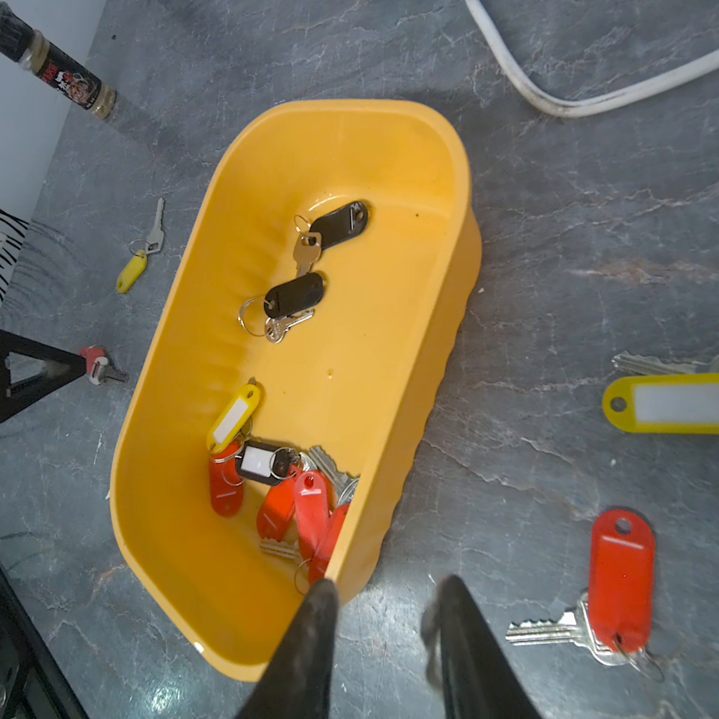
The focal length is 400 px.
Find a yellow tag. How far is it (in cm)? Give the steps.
Position in the image: (136, 265)
Edges: (118, 291), (145, 253)
Span in pixels = √((145 - 118)² + (291 - 253)²) = 47 px
Actual span ≈ 4.5 cm
Depth = focal length · actual span / span in pixels = 400 · 4.5 / 47 = 38.3 cm
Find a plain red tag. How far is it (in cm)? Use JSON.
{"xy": [620, 537], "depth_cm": 16.3}
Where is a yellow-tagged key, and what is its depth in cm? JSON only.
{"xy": [676, 402], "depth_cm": 16.2}
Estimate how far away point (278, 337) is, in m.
0.270
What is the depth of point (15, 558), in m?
0.393
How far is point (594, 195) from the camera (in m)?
0.194
